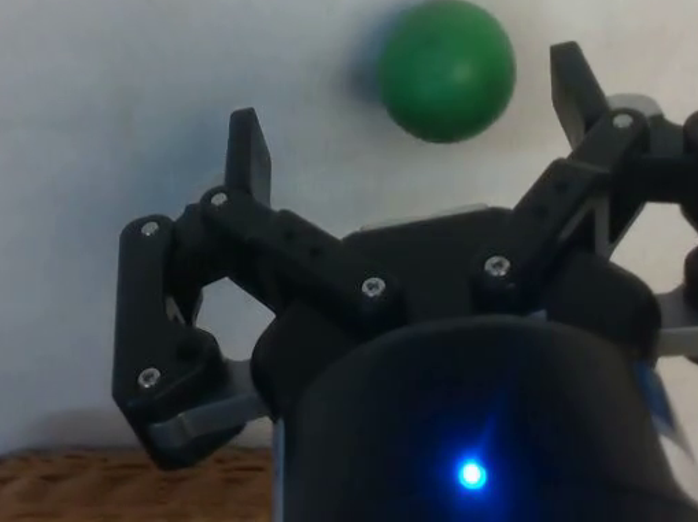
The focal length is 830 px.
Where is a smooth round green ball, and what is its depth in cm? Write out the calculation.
Pixel: (446, 63)
Edges: (415, 136), (479, 8)
Size in the image = √((479 − 415)² + (136 − 8)²) = 143 px
Physical size ≈ 4.1 cm
Depth = focal length × physical size / size in the image = 830 × 4.1 / 143 = 23.8 cm
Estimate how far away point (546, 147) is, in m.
0.294
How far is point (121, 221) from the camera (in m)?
0.300
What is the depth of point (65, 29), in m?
0.258
